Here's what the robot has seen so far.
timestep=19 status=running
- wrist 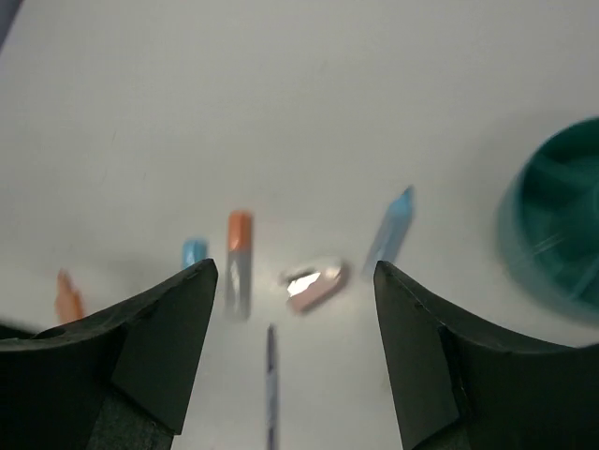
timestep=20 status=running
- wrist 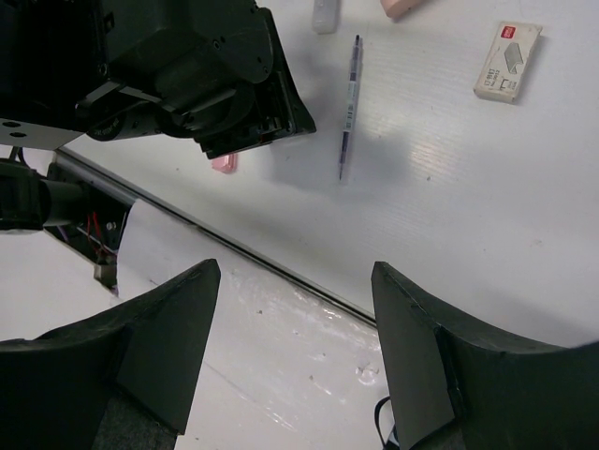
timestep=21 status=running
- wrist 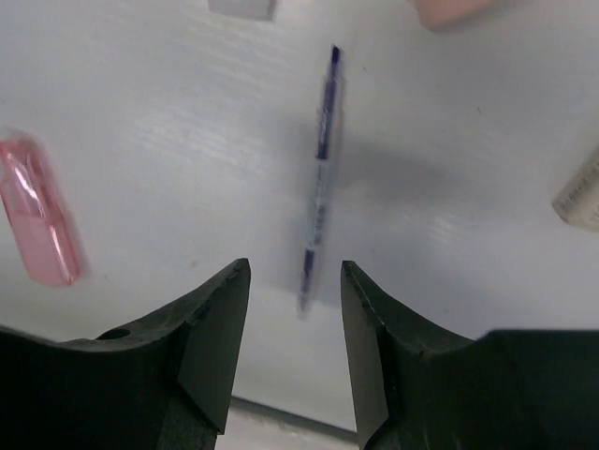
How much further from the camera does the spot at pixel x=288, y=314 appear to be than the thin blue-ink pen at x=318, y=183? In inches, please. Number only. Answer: 1.9
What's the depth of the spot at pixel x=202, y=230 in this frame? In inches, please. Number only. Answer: 7.7
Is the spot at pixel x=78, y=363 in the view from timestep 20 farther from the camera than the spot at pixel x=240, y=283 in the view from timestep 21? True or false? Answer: false
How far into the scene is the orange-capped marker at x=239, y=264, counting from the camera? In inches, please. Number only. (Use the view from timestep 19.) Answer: 15.6
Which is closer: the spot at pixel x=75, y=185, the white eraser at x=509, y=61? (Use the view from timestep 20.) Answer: white eraser at x=509, y=61
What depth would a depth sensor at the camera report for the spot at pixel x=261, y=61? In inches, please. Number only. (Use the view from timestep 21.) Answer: 5.9
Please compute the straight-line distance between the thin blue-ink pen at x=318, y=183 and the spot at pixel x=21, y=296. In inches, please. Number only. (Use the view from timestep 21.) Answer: 8.3
